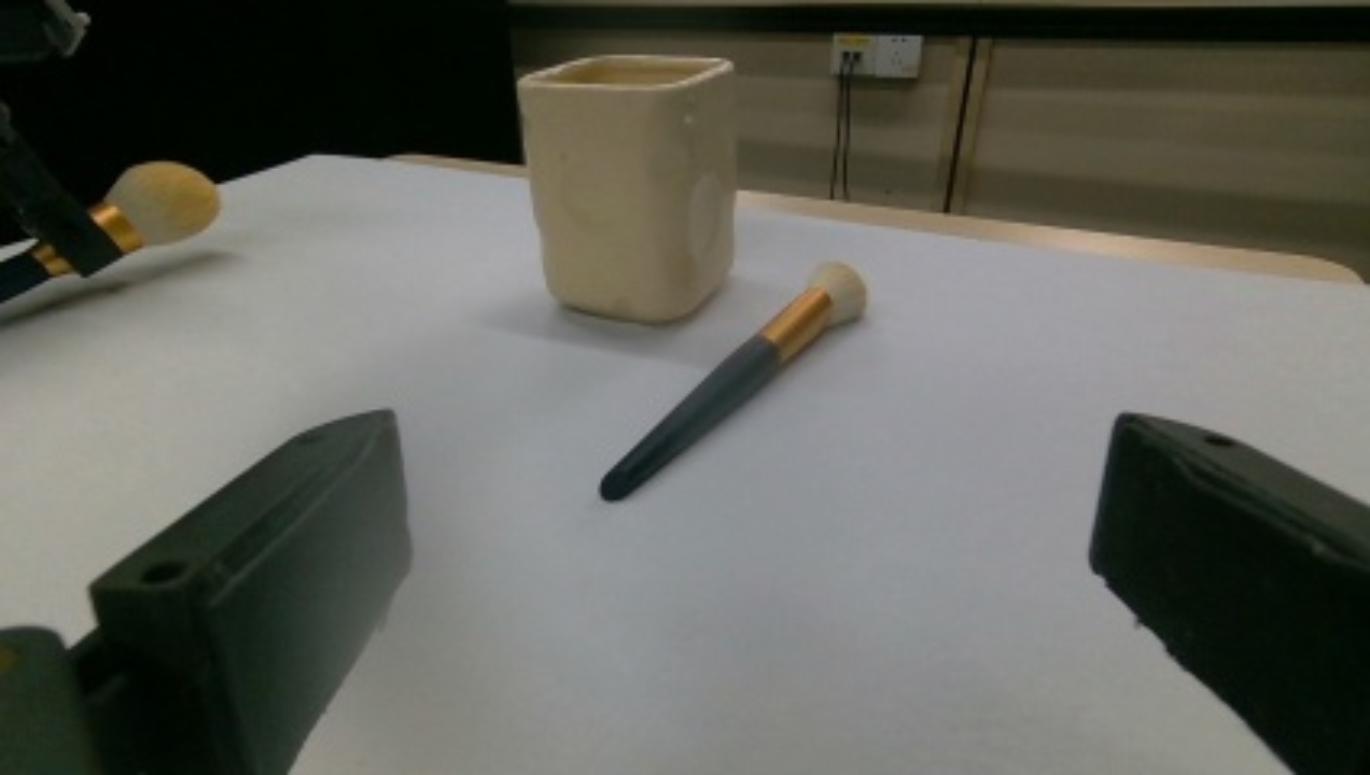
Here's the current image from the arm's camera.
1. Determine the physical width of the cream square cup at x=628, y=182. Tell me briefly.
9.6 cm
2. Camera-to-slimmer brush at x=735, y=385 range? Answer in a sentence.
It's 27.2 cm away.
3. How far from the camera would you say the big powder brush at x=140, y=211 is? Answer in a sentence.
The big powder brush at x=140, y=211 sits about 40.4 cm away.
